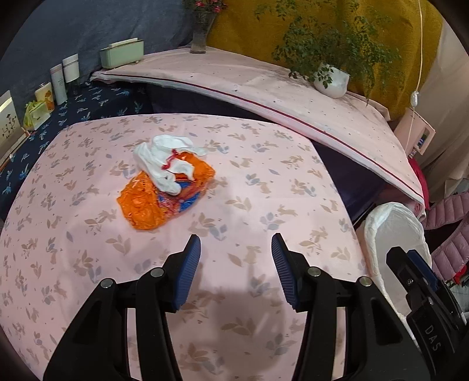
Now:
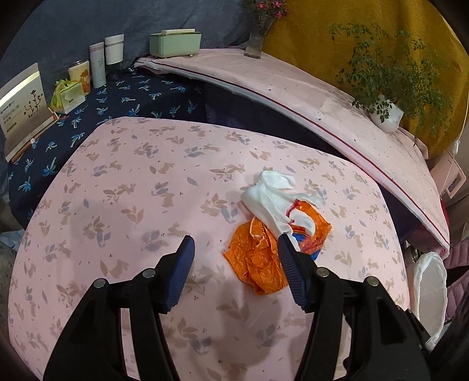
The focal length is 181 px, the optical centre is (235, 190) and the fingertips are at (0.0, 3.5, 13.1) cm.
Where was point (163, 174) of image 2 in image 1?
[92, 156]
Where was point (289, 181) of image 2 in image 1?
[183, 142]
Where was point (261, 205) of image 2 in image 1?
[141, 158]
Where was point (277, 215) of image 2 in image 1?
[154, 164]
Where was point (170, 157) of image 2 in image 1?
[99, 144]
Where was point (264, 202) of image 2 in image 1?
[144, 155]
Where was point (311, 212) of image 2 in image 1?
[195, 161]
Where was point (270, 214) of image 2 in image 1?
[145, 163]
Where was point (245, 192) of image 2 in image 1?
[134, 152]
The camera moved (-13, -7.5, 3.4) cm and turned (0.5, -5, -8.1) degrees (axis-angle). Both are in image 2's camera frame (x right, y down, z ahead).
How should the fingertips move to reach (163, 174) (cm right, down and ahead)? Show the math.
In image 1: (92, 156)
Lens distortion: too large to triangulate
Depth ≈ 24.5 cm
Right of the camera ≈ -10.3 cm
Down from the camera ≈ -2.2 cm
From the fingertips = (right, down, depth) - fingertips = (-10.3, -2.2, 24.5) - (0.0, 3.5, 13.1) = (-10.3, -5.7, 11.4) cm
Is that point where the fingertips would close? no
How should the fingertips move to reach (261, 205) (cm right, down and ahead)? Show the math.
In image 1: (141, 158)
Lens distortion: too large to triangulate
Depth ≈ 19.8 cm
Right of the camera = (x - centre x) · depth / focal length = (261 - 235) · 19.8 / 181 = 2.8 cm
Down from the camera = (y - centre y) · depth / focal length = (205 - 190) · 19.8 / 181 = 1.6 cm
From the fingertips = (right, down, depth) - fingertips = (2.8, 1.6, 19.8) - (0.0, 3.5, 13.1) = (2.8, -1.9, 6.7) cm
Is that point where the fingertips would close? no
